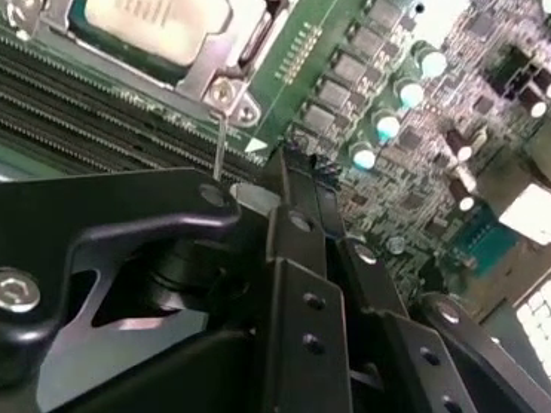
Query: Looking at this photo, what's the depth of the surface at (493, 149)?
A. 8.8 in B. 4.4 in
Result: A. 8.8 in
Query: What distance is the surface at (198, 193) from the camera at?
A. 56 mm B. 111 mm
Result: B. 111 mm
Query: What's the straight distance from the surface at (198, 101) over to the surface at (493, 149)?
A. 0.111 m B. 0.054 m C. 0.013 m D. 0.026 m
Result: A. 0.111 m
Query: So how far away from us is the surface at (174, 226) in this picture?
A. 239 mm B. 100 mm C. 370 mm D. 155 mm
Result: B. 100 mm
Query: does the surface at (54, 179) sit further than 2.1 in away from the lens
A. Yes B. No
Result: A. Yes
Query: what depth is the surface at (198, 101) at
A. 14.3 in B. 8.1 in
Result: B. 8.1 in
